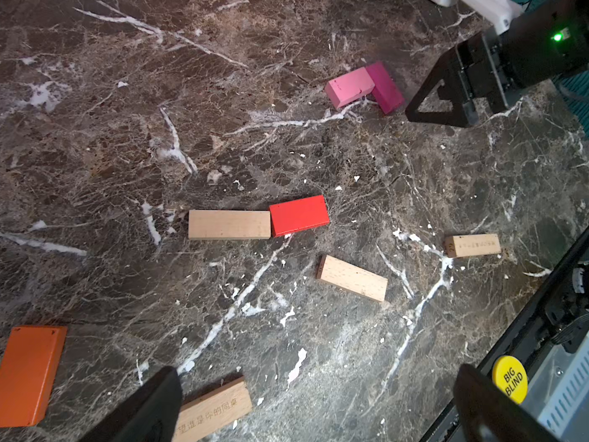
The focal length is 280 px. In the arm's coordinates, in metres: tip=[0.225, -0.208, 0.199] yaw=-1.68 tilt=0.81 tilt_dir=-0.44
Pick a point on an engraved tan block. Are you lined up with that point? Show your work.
Engraved tan block: pixel (211, 411)
Going straight down, the gripper lands at: (251, 334)
Offset right in the image ≈ -0.030 m
Offset up in the image ≈ -0.054 m
Image right, in the arm's axes = (cos(yaw), sin(yaw)) = (cos(-1.68), sin(-1.68)) = (-0.109, -0.994)
Image up, in the arm's axes = (-sin(yaw), cos(yaw)) = (0.994, -0.109)
Move = offset right · image right + offset up · image up = -0.030 · (-0.109, -0.994) + (-0.054) · (0.994, -0.109) = (-0.050, 0.036) m
Goal = tip + move = (0.225, -0.208) + (-0.050, 0.036) = (0.175, -0.172) m
Distance to move = √((-0.050)² + 0.036²) = 0.062 m
Lined up (within 0.02 m)? 0.062 ≥ 0.02, so no
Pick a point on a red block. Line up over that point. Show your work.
Red block: pixel (299, 214)
Going straight down, the gripper lands at: (251, 334)
Offset right in the image ≈ 0.040 m
Offset up in the image ≈ 0.109 m
Image right, in the arm's axes = (cos(yaw), sin(yaw)) = (cos(-1.68), sin(-1.68)) = (-0.109, -0.994)
Image up, in the arm's axes = (-sin(yaw), cos(yaw)) = (0.994, -0.109)
Move = offset right · image right + offset up · image up = 0.040 · (-0.109, -0.994) + 0.109 · (0.994, -0.109) = (0.104, -0.052) m
Goal = tip + move = (0.225, -0.208) + (0.104, -0.052) = (0.329, -0.260) m
Distance to move = √(0.104² + (-0.052)²) = 0.116 m
Lined up before moving (within 0.02 m)? 0.116 ≥ 0.02, so no
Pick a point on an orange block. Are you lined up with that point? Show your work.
Orange block: pixel (24, 377)
Going straight down, the gripper lands at: (251, 334)
Offset right in the image ≈ -0.159 m
Offset up in the image ≈ -0.020 m
Image right, in the arm's axes = (cos(yaw), sin(yaw)) = (cos(-1.68), sin(-1.68)) = (-0.109, -0.994)
Image up, in the arm's axes = (-sin(yaw), cos(yaw)) = (0.994, -0.109)
Move = offset right · image right + offset up · image up = -0.159 · (-0.109, -0.994) + (-0.020) · (0.994, -0.109) = (-0.003, 0.160) m
Goal = tip + move = (0.225, -0.208) + (-0.003, 0.160) = (0.222, -0.048) m
Distance to move = √((-0.003)² + 0.160²) = 0.160 m
Lined up (within 0.02 m)? 0.160 ≥ 0.02, so no
